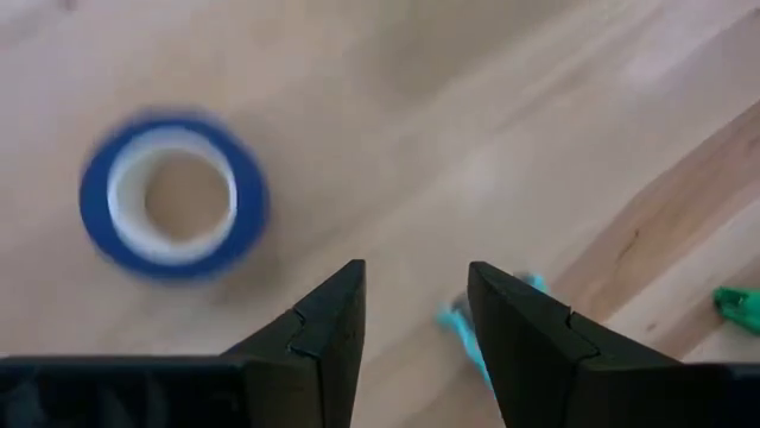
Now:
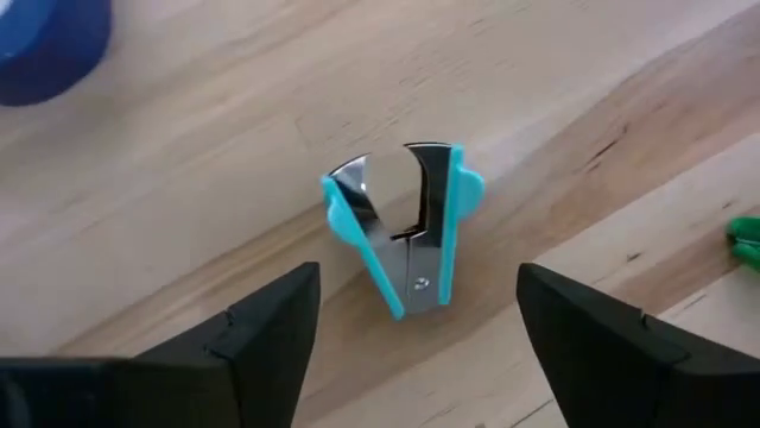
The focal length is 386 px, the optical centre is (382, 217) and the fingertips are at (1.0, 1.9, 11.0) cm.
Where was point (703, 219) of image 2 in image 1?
[695, 293]
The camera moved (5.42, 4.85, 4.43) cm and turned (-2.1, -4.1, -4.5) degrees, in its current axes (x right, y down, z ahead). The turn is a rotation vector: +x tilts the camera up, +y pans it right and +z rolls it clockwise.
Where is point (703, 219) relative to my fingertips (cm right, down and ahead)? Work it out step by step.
Match in image 1: (695, 293)
Lens distortion: small
With the camera's turn undone = (695, 293) rotated by (2.1, 4.1, 4.5) degrees = (734, 309)
Shift in y = 309 − 219 = 90 px
Pixels from centre = 309 − 217 = 92 px
Depth = (focal length × move down − pixels from centre × move ahead) / shift = (386 × 4.85 − 92 × 4.43) / 90 = (1872.1 − 407.56) / 90 = 1464.54 / 90 = 16.3 cm
Right of the camera ≈ 13.8 cm
Down from the camera ≈ 0.1 cm
From the fingertips = (right, down, depth) − fingertips = (13.8, 0.1, 16.3) − (1.0, 1.9, 11.0) = (12.8, -1.8, 5.3) cm
Between the fingers? no
